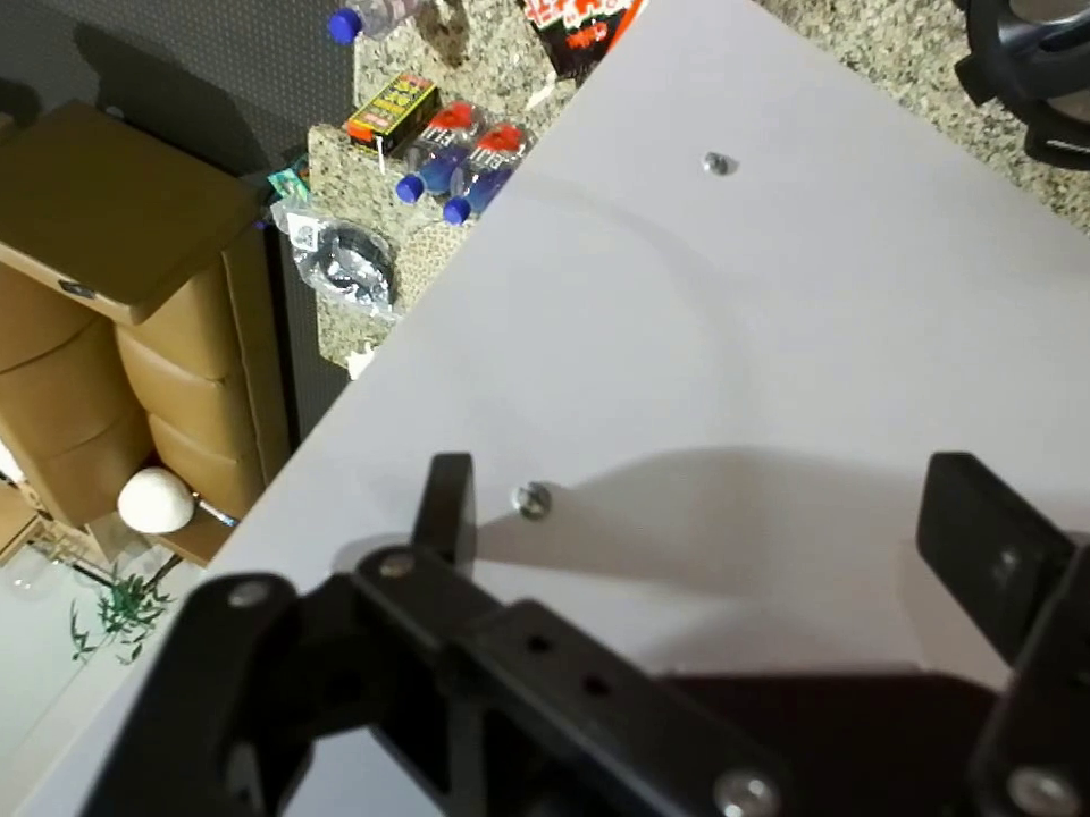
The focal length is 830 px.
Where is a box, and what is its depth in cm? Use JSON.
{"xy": [396, 110], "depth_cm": 105.0}
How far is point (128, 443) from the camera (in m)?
3.451
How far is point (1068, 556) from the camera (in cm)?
12.4
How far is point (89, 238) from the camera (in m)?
2.332
